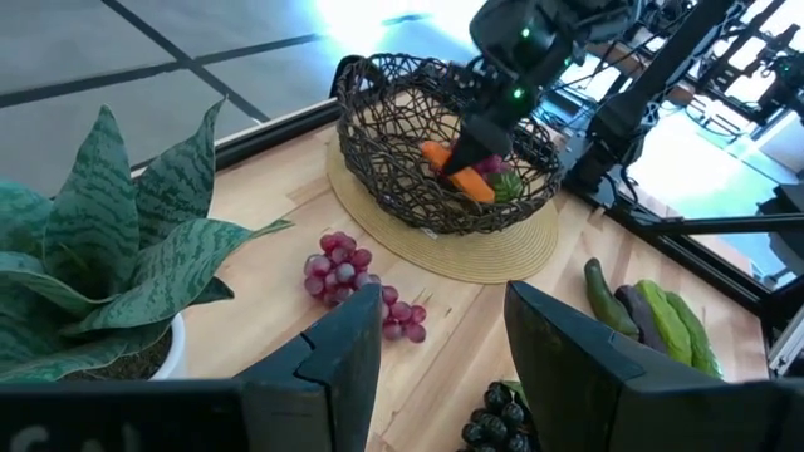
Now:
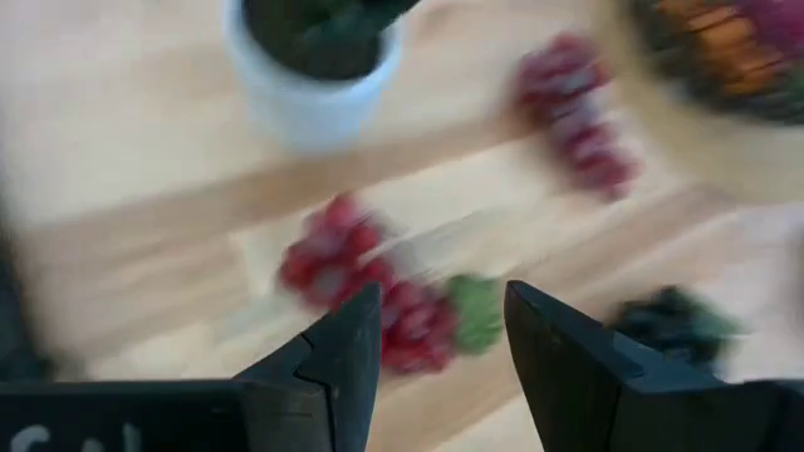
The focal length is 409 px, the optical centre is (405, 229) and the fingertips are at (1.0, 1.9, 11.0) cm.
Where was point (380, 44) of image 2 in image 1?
[171, 334]
